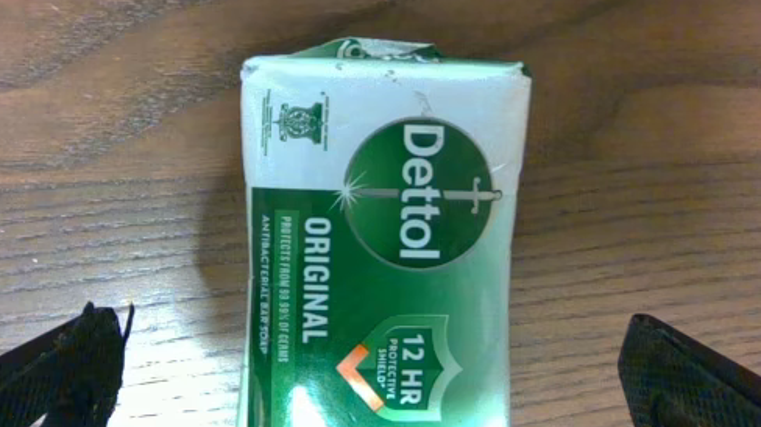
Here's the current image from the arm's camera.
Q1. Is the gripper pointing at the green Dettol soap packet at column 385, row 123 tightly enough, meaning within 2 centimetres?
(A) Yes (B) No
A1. (B)

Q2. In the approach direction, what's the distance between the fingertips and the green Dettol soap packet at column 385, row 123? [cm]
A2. 1.4 centimetres

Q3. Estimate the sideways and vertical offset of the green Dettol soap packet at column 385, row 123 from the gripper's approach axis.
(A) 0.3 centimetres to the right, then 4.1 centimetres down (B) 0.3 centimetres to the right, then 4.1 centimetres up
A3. (B)

